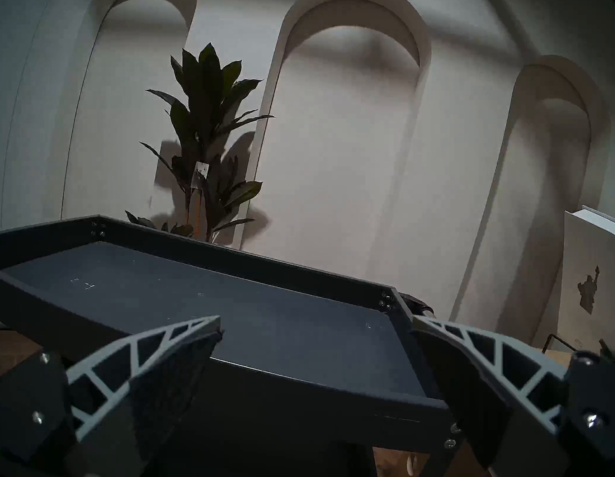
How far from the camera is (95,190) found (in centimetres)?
175.9

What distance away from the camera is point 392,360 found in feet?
1.346

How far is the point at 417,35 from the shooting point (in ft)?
4.806

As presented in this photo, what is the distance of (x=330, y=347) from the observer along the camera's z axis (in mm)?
414

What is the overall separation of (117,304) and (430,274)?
1.498 meters

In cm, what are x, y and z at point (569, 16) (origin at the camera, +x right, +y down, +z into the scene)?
(162.5, -140.4, 124.7)

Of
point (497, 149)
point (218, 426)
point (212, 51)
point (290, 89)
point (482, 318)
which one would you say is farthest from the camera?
point (482, 318)

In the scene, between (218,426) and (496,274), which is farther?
(496,274)

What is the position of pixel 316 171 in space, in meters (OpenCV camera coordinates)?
(0.047, -0.394, 1.675)

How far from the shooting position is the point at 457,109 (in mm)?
1397

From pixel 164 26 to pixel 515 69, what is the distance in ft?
6.814

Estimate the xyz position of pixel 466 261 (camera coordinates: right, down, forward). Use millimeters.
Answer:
(886, 131, 1519)

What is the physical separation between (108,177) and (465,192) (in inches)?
84.38

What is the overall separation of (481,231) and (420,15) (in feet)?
4.222

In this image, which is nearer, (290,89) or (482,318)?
(290,89)

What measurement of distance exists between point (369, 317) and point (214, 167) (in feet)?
3.750

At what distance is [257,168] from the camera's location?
1.697 metres

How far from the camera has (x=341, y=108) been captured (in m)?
1.610

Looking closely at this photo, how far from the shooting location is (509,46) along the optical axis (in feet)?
4.333

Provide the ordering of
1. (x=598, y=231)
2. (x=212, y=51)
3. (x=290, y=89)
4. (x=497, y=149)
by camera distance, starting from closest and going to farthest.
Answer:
(x=598, y=231)
(x=212, y=51)
(x=497, y=149)
(x=290, y=89)

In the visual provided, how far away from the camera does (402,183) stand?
1.473 metres

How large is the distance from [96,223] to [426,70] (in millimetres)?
1610

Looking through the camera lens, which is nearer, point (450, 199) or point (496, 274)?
point (450, 199)
